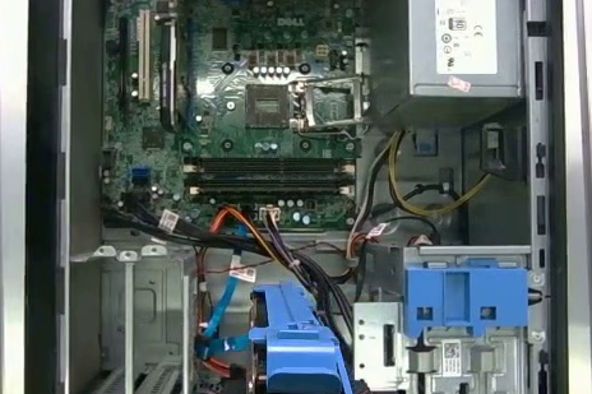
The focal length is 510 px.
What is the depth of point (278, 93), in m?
0.487
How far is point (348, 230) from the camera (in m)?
0.489
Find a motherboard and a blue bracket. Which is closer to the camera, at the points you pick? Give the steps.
Motherboard: pixel (250, 124), depth ~ 48.6 cm
Blue bracket: pixel (476, 296), depth ~ 33.4 cm
Compare the depths: 33.4 < 48.6
Closer to the camera: blue bracket
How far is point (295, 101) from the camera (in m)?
0.488
